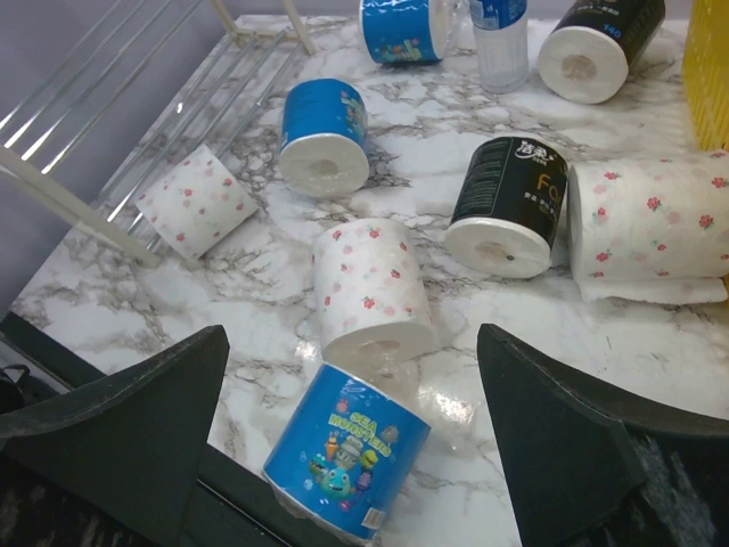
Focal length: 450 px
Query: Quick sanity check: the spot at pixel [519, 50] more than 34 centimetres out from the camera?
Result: yes
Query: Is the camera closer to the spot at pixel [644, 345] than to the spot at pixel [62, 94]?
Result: yes
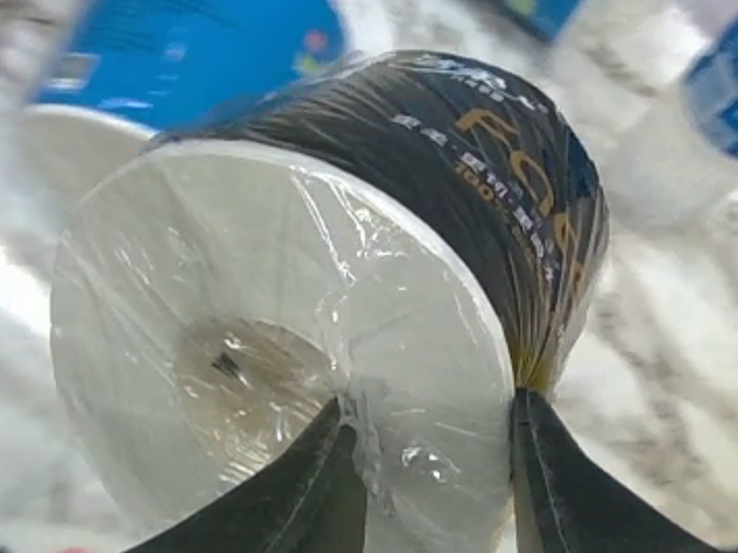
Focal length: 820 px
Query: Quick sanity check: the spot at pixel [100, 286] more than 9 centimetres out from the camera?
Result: yes
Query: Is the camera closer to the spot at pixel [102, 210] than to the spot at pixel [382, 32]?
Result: yes
